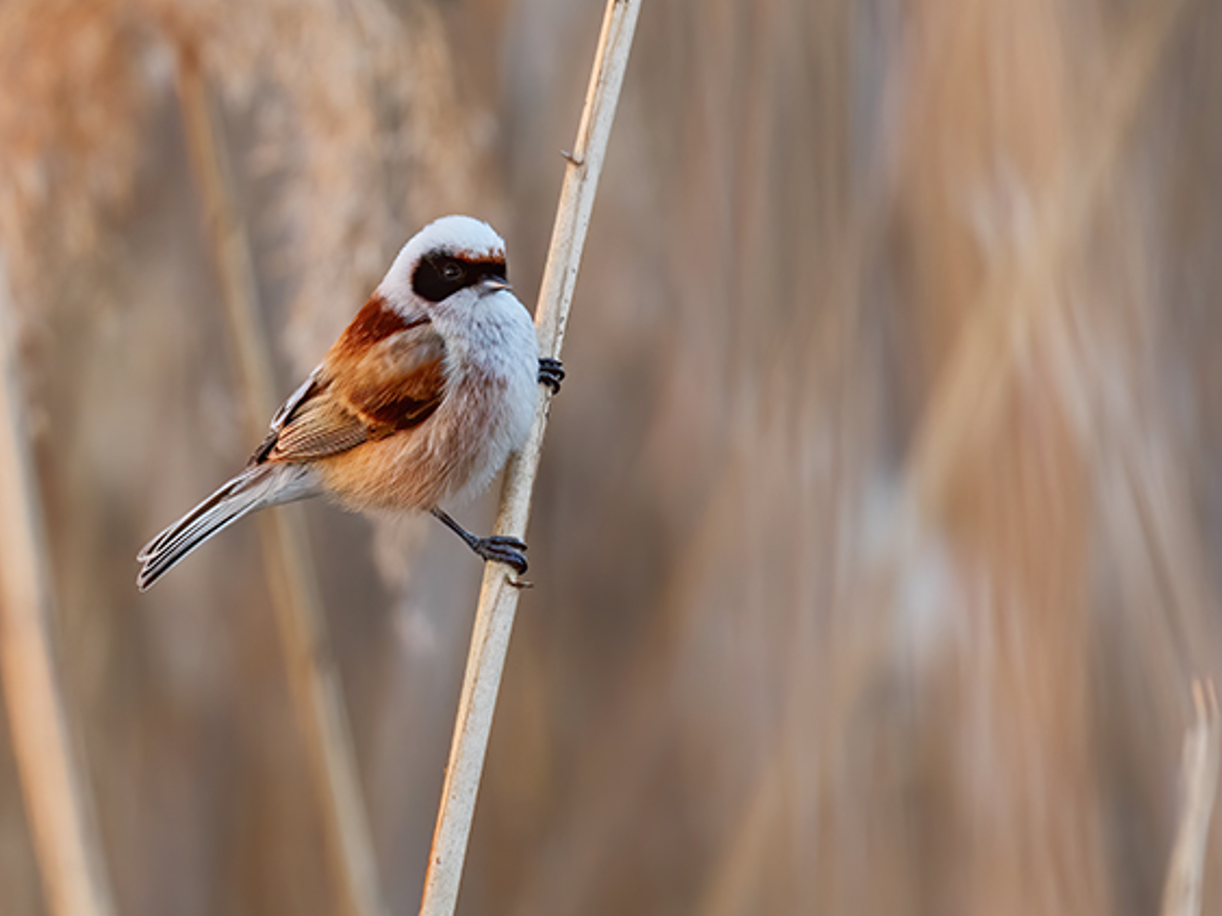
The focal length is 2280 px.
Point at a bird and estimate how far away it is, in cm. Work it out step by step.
Position in the image: (400, 402)
Edges: (139, 589), (517, 302)
Size in the image = √((517 − 139)² + (589 − 302)²) = 475 px
Actual size ≈ 9.0 cm
Distance = focal length × actual size ÷ size in the image = 2280 × 9.0 ÷ 475 = 43.2 cm
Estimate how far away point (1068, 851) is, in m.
0.478
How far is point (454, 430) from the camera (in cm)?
42.0
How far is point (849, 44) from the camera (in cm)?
52.9
